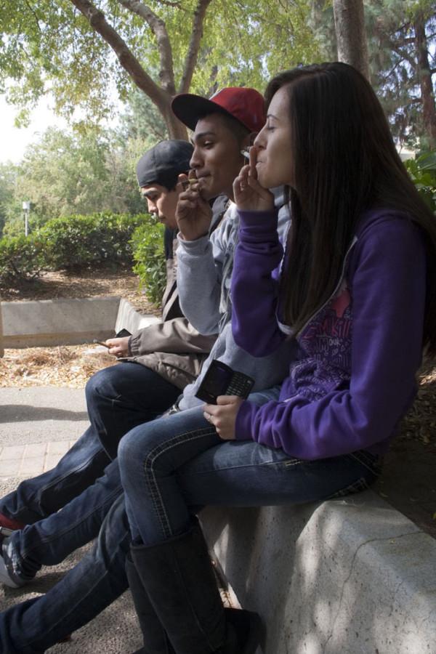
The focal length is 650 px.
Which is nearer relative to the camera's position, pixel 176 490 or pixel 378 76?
pixel 176 490

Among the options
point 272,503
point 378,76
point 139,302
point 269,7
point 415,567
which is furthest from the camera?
point 378,76

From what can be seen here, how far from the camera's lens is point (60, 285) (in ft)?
33.5

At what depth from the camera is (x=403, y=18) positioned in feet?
63.9

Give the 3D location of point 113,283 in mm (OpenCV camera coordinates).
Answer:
(-1676, -695, 10461)

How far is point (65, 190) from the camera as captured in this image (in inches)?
1715

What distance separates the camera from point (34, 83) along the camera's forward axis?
13211 mm

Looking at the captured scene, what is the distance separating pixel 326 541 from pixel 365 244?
2.50 feet

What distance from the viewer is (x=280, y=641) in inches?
72.9

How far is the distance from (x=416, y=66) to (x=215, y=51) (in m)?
10.3

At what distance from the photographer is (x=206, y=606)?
6.13 feet

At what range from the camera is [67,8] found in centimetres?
1137

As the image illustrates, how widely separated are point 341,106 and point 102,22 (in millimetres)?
8137

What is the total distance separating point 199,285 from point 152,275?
4.65 metres

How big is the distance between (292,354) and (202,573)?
2.42 ft

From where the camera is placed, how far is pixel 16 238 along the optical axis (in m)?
9.99

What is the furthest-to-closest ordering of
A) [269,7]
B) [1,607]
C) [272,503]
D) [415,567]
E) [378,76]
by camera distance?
1. [378,76]
2. [269,7]
3. [1,607]
4. [272,503]
5. [415,567]

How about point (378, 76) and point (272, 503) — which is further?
point (378, 76)

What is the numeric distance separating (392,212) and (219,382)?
0.70 metres

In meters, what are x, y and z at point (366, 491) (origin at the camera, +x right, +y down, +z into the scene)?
(0.42, 0.46, 1.83)

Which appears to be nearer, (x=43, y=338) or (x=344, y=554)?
(x=344, y=554)

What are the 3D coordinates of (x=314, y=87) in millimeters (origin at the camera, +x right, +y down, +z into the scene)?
(265, -658, 1789)

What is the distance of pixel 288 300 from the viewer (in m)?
1.96
